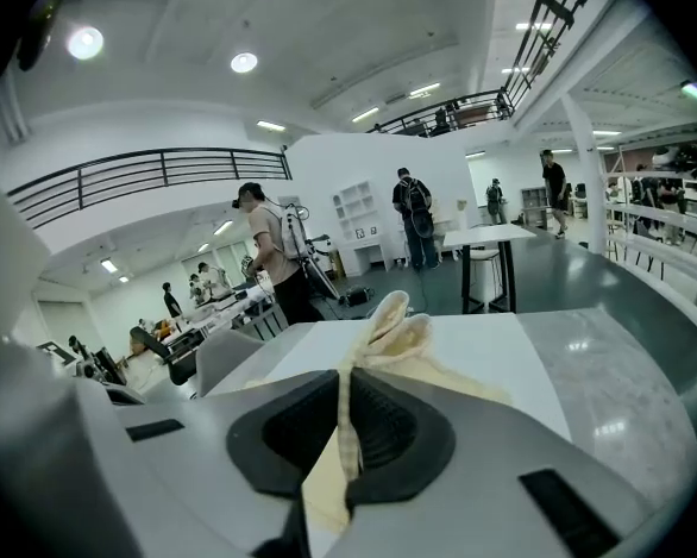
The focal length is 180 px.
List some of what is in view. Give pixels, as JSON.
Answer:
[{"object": "cloth", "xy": [396, 325]}]

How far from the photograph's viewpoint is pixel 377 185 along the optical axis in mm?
3509

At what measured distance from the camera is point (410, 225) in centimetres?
293.8

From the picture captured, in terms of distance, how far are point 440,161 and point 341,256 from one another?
2.824 m

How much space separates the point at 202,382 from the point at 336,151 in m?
4.566

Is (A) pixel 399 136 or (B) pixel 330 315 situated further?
(A) pixel 399 136

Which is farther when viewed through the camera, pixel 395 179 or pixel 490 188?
pixel 490 188

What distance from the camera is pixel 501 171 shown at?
151.71 inches

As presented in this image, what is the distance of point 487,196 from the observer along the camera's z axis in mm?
4274

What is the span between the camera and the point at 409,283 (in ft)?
9.094

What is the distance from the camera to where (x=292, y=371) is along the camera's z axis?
505 mm

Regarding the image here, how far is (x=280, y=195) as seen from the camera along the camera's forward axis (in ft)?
13.740

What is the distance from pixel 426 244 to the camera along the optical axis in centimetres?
299.3

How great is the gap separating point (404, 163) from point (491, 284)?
274.0cm

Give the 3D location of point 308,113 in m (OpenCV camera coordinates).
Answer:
(-1.470, -6.175, 5.232)

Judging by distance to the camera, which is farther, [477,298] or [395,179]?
[395,179]

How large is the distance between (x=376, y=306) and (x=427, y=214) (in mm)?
1778

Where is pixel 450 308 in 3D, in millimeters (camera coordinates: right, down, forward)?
(1110, 325, 1807)
